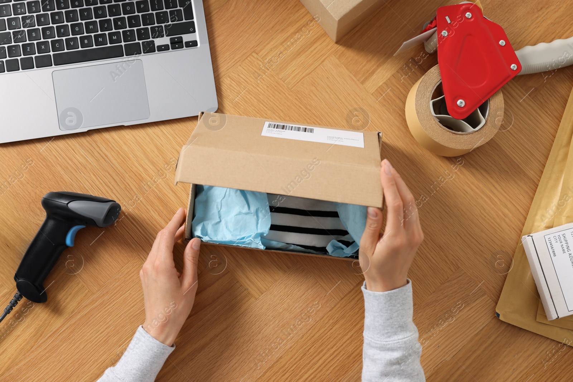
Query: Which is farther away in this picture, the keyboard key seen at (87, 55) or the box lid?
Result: the keyboard key
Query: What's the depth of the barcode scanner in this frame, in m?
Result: 0.539 m
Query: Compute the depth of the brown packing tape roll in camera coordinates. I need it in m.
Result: 0.515 m
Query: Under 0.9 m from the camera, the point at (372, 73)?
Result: yes
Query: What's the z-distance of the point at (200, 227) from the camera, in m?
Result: 0.510 m
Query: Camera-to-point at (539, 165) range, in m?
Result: 0.569 m
